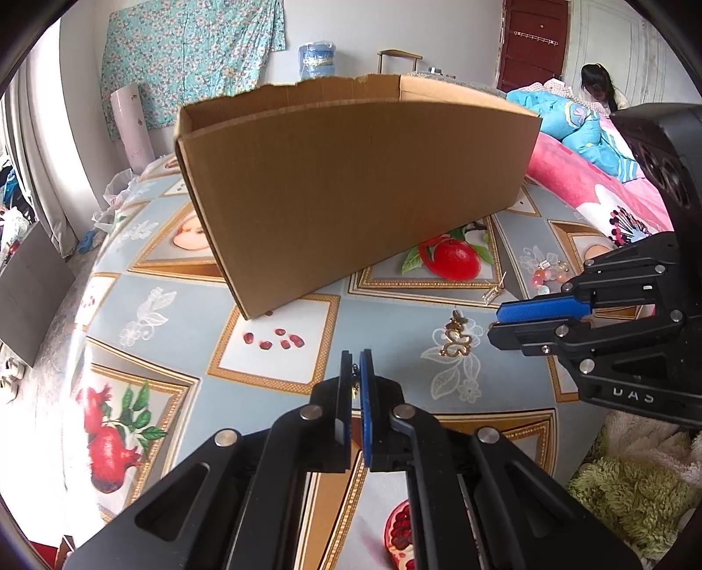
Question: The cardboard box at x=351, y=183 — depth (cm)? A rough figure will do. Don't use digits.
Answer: thirteen centimetres

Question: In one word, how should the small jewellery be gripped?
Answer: gently

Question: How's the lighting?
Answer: bright, strongest at left

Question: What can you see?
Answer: box, table, jewellery, bed, grippers

